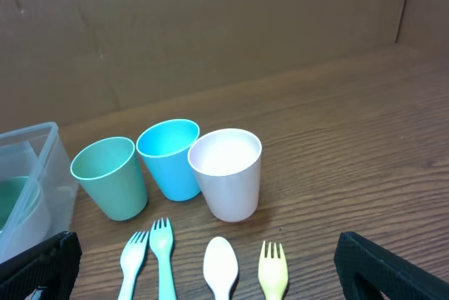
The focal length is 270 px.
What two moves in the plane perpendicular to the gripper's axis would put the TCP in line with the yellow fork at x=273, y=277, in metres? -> Right by 0.060 metres; down by 0.128 metres.
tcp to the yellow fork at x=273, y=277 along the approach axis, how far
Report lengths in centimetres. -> About 9.4 centimetres.
